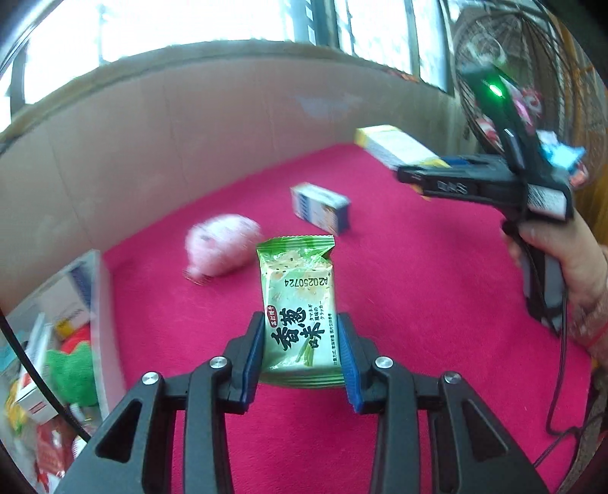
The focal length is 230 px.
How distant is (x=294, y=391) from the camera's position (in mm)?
128

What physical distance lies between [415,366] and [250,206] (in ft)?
0.929

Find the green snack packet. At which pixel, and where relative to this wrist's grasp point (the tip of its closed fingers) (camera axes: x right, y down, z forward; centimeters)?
(298, 304), offset (-0.1, -1.1, -1.1)

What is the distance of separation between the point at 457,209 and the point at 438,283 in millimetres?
165

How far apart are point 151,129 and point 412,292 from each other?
1.335ft

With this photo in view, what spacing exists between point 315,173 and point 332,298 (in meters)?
0.333

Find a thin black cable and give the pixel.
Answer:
(37, 379)

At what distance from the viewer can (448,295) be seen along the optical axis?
0.170 meters

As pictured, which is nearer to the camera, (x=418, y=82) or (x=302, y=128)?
(x=302, y=128)

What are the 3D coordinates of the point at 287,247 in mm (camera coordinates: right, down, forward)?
(-8, -6, 148)

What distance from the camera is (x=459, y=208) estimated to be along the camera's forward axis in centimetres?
27.8

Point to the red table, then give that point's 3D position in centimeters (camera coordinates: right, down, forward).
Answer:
(418,304), at (9.4, 3.7, 16.9)

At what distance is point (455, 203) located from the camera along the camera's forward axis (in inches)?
11.42

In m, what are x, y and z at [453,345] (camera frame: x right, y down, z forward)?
(0.110, 0.063, 0.135)

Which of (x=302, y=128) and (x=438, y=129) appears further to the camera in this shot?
(x=438, y=129)

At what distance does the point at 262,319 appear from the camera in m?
0.112

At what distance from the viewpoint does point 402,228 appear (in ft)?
0.821

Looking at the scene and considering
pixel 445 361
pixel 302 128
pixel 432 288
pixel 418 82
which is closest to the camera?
pixel 445 361

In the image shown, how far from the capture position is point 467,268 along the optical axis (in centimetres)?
18.9

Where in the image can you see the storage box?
(102, 323)

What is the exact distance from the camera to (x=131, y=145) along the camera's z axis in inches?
10.09
